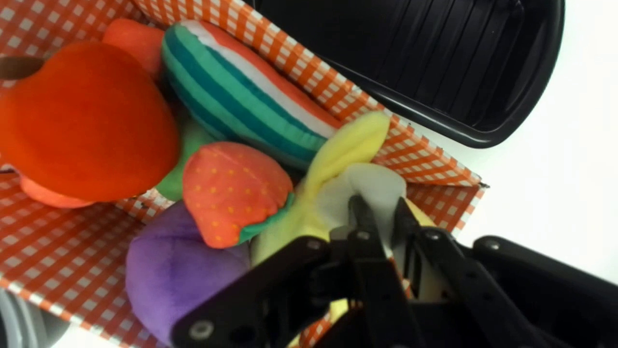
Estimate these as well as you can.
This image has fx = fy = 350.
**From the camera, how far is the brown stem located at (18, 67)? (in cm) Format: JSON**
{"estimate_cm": 15.6}

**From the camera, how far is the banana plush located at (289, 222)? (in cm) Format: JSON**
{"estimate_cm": 18.2}

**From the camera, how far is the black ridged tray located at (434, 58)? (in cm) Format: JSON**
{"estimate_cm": 29.6}

